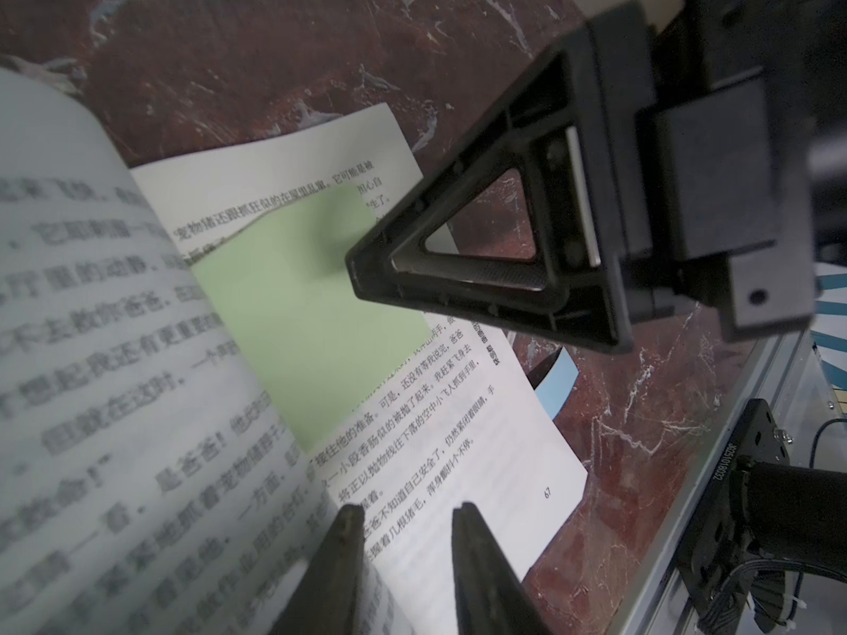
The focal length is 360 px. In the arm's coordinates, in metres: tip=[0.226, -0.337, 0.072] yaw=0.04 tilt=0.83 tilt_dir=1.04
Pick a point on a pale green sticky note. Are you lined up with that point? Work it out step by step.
Pale green sticky note: at (324, 342)
Where the gripper would land if it went straight down: (346, 482)
Error right in the image ≈ -0.011 m
Error up in the image ≈ 0.048 m
Image right, in the arm's axes = (cos(yaw), sin(yaw)) = (cos(0.04), sin(0.04)) = (0.999, 0.040)
Image up, in the arm's axes = (-sin(yaw), cos(yaw)) = (-0.040, 0.999)
Move = error right × image right + error up × image up = -0.011 × (0.999, 0.040) + 0.048 × (-0.040, 0.999) = (-0.013, 0.048) m
Goal = tip + move = (0.226, -0.337) + (-0.013, 0.048) = (0.213, -0.289) m
Length of the move = √((-0.013)² + 0.048²) = 0.050 m
Lined up (within 0.02 m)? 0.050 ≥ 0.02, so no
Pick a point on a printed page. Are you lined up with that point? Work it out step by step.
Printed page: at (112, 495)
Where the gripper would land if it went straight down: (346, 482)
Error right in the image ≈ -0.064 m
Error up in the image ≈ 0.014 m, ignoring height (the point only appears below the landing spot because of the viewpoint)
Image right, in the arm's axes = (cos(yaw), sin(yaw)) = (cos(0.04), sin(0.04)) = (0.999, 0.040)
Image up, in the arm's axes = (-sin(yaw), cos(yaw)) = (-0.040, 0.999)
Move = error right × image right + error up × image up = -0.064 × (0.999, 0.040) + 0.014 × (-0.040, 0.999) = (-0.064, 0.011) m
Goal = tip + move = (0.226, -0.337) + (-0.064, 0.011) = (0.162, -0.326) m
Length of the move = √((-0.064)² + 0.011²) = 0.065 m
Lined up (within 0.02 m)? 0.065 ≥ 0.02, so no
